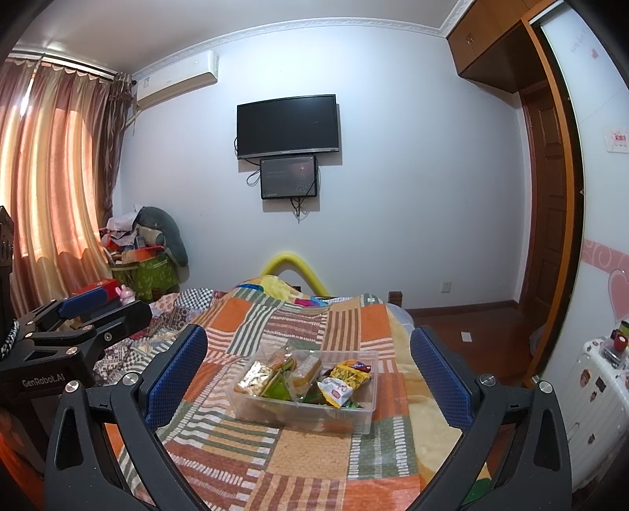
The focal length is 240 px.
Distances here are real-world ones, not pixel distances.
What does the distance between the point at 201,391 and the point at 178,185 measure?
1774mm

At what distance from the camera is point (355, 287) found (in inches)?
71.16

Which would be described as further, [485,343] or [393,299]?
[485,343]

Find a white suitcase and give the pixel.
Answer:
(598, 397)

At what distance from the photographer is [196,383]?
48.1cm

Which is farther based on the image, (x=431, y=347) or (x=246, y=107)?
(x=246, y=107)

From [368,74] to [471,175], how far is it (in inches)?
42.96

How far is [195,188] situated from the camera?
1725mm

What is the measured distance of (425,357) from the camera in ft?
0.330

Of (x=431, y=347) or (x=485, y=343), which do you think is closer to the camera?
(x=431, y=347)

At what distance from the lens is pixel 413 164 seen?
1.524 metres

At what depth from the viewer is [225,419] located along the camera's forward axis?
1.220ft

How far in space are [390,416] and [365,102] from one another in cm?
180.6

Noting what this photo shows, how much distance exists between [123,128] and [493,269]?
362.7 centimetres

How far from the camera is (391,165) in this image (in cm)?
154.6

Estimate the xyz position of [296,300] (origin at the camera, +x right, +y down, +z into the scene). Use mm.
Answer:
(-48, 170, 1039)

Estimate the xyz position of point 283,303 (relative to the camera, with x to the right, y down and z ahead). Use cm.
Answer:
(-10.2, 17.4, 100.4)

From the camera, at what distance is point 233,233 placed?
70.52 inches

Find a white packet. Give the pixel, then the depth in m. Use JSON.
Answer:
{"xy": [335, 390], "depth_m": 0.329}
